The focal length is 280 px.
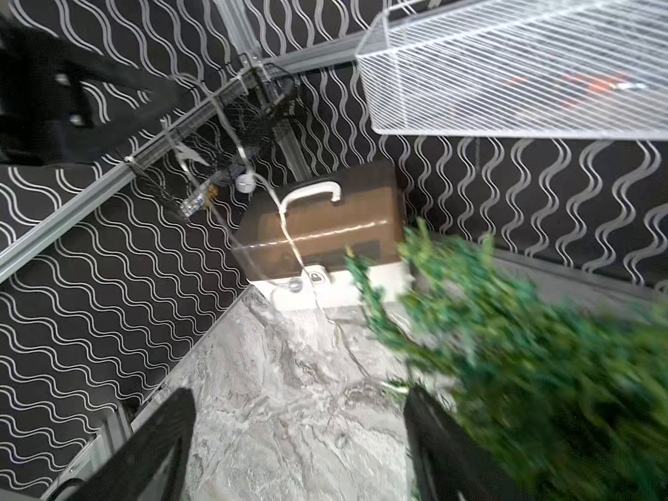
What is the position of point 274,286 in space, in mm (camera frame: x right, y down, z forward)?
(-130, 70, 585)

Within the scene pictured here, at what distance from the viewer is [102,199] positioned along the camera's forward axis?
0.473 m

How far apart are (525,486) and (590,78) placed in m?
0.299

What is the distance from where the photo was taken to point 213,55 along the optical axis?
1.909 feet

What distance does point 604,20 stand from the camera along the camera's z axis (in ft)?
0.777

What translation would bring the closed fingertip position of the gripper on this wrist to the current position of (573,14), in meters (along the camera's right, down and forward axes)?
(0.200, -0.225, 0.148)

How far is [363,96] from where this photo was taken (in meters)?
0.575

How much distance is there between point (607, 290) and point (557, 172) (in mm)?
192

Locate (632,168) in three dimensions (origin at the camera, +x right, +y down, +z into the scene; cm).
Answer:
(39.4, -10.2, 41.9)

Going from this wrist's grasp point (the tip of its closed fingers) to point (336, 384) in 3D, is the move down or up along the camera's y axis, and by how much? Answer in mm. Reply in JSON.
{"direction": "down", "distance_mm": 178}

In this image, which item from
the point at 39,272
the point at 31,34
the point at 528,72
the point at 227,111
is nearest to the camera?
the point at 31,34

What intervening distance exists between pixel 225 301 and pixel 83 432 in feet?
1.324

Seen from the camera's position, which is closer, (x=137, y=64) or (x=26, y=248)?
(x=26, y=248)

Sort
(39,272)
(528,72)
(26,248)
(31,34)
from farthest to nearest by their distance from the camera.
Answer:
(39,272) > (26,248) > (528,72) > (31,34)

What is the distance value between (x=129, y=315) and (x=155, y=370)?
16.5cm

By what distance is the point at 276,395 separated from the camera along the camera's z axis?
539 mm

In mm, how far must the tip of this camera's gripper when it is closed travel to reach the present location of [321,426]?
448

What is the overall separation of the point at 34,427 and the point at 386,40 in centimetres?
92.2

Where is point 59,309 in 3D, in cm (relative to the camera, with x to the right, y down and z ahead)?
(-53.1, 10.6, 48.7)

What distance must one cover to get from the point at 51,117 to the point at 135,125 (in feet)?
0.153

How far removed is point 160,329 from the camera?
65.0cm

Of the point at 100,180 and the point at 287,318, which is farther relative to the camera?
the point at 287,318

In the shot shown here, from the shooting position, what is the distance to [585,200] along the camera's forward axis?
47.9cm

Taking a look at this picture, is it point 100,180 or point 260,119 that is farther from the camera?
point 260,119

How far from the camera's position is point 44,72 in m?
0.137

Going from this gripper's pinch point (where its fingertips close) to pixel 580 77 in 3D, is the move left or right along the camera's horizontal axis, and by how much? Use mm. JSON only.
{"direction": "right", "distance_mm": 224}

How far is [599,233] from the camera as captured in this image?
0.498 meters
